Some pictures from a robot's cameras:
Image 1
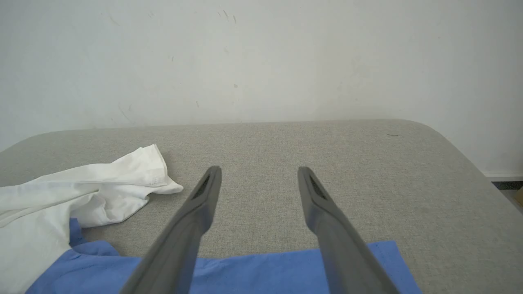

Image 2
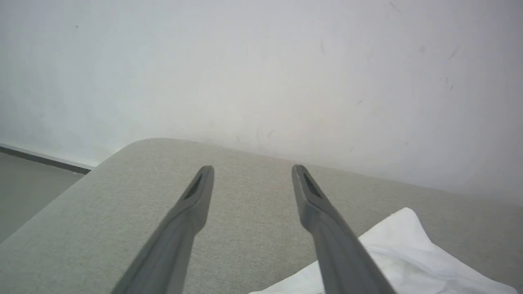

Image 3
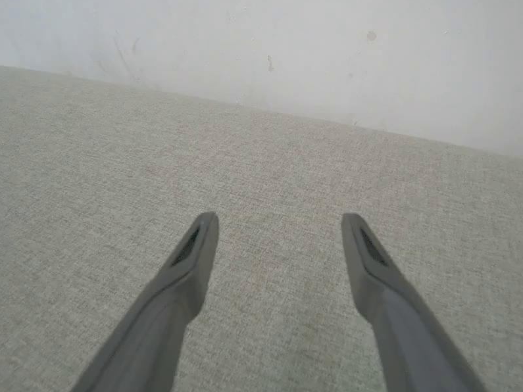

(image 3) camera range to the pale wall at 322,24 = 14.2 inches.
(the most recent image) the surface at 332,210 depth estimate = 7.6 inches.
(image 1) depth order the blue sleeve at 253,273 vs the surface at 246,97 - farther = The surface at 246,97.
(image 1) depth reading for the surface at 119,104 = 24.8 inches.
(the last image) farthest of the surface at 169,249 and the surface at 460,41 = The surface at 460,41.
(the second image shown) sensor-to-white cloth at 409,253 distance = 9.6 inches.
